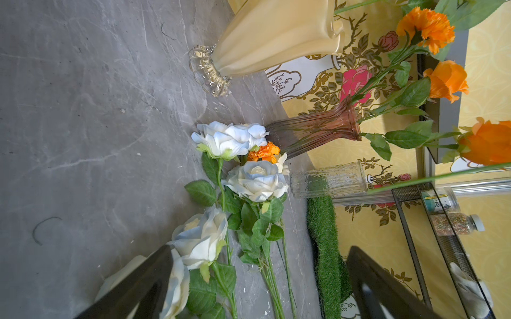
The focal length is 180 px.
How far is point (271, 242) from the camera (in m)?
0.40
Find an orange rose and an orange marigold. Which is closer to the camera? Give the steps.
Orange rose: at (448, 76), depth ≈ 32.6 cm
Orange marigold: at (426, 21), depth ≈ 25.3 cm
Depths: 25.3 < 32.6
Closer to the camera: orange marigold
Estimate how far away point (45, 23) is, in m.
0.17
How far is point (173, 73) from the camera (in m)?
0.28
